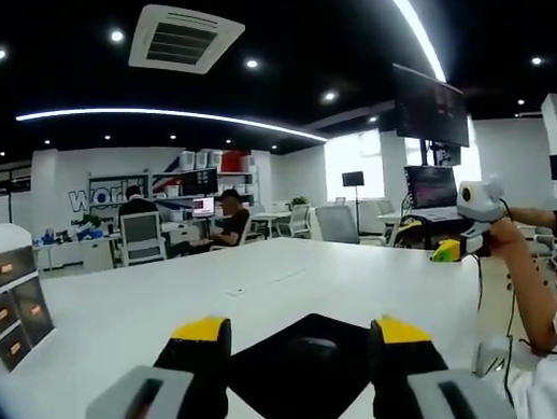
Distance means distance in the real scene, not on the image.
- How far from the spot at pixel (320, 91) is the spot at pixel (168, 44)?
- Just about 2.73 metres.
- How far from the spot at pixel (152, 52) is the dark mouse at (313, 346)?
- Just about 2.37 metres.
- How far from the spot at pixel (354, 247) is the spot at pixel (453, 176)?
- Just about 0.68 metres.
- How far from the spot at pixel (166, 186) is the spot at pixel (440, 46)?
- Just about 5.48 metres.
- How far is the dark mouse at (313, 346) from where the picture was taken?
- It's 0.32 metres away.
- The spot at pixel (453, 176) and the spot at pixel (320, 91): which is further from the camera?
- The spot at pixel (320, 91) lies farther out.
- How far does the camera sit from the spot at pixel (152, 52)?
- Its depth is about 1.47 metres.
